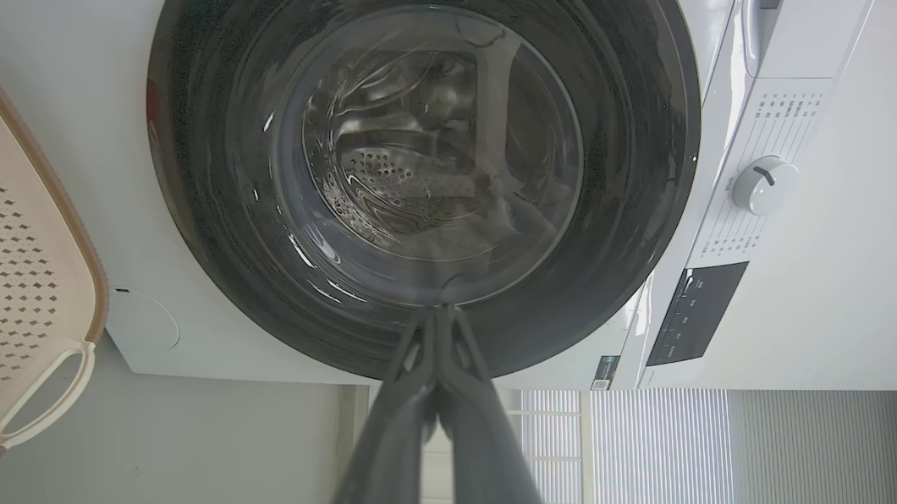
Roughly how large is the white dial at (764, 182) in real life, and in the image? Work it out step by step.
Actual size ≈ 6.0 cm
Endpoints: (745, 210), (782, 159)
Size in pixels = √((782 - 745)² + (210 - 159)²) = 63 px
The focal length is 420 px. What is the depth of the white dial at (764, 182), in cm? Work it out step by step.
Depth = focal length · actual size / size in pixels = 420 · 6.0 / 63 = 40.0 cm
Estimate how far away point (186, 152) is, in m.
0.38
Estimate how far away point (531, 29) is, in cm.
33.0
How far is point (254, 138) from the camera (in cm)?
38.4
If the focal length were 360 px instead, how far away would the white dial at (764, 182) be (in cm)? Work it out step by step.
Depth = focal length · actual size / size in pixels = 360 · 6.0 / 63 = 34.3 cm
